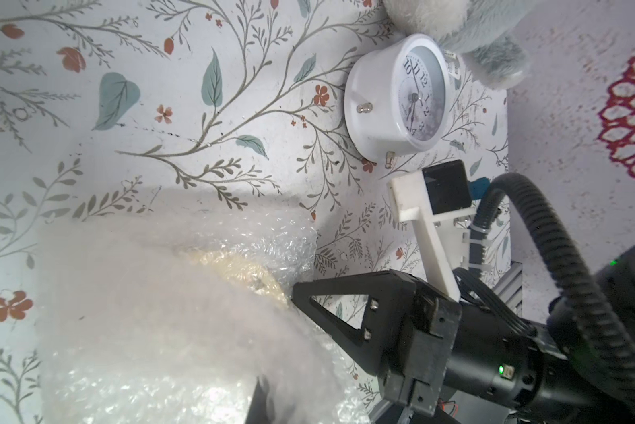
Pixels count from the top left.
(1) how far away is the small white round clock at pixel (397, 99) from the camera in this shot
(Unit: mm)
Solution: 200 mm
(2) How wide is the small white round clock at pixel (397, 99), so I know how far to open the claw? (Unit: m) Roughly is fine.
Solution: 0.09 m
